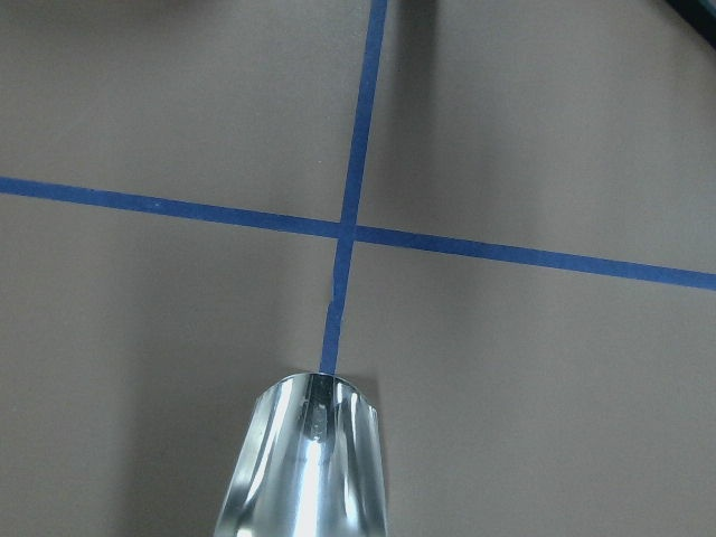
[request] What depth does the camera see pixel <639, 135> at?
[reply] about 332mm
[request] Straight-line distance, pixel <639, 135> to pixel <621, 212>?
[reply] about 50mm
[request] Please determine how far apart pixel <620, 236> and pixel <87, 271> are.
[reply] about 336mm
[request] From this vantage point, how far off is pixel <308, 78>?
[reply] about 326mm
